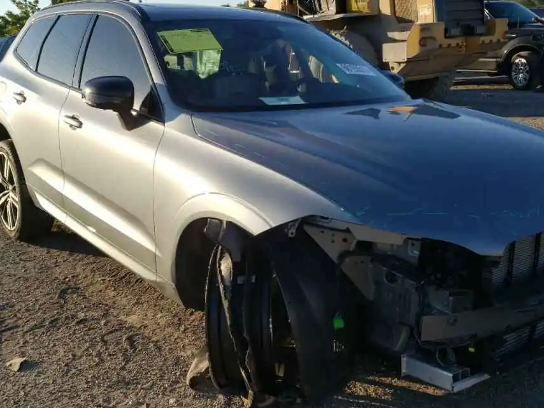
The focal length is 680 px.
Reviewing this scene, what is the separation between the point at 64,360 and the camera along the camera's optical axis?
3.56 m

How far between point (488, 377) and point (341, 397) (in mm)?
703

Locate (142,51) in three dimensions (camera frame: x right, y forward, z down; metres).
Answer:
(-0.71, 3.72, -0.83)

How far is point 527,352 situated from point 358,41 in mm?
9860

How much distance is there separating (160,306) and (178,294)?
869 millimetres

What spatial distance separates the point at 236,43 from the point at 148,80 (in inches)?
26.0

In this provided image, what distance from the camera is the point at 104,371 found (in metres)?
3.43

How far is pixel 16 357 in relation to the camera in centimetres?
360

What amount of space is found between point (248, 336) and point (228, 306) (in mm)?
152

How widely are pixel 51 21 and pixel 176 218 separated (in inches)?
101

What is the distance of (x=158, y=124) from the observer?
3.42m

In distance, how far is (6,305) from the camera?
4.25 m

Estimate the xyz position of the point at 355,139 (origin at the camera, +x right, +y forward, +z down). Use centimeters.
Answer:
(38, 309, -30)

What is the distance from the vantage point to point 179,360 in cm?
351

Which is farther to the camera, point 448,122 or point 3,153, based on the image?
point 3,153

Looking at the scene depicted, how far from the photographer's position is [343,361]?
283 centimetres

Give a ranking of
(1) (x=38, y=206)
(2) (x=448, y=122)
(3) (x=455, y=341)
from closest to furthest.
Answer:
1. (3) (x=455, y=341)
2. (2) (x=448, y=122)
3. (1) (x=38, y=206)

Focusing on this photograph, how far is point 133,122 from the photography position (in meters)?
3.55

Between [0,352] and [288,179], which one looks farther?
[0,352]

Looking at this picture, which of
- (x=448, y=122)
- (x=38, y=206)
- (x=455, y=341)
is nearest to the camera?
(x=455, y=341)

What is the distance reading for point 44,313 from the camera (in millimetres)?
4138

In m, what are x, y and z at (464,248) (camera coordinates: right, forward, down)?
(0.71, 2.48, 0.16)

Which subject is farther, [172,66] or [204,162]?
[172,66]
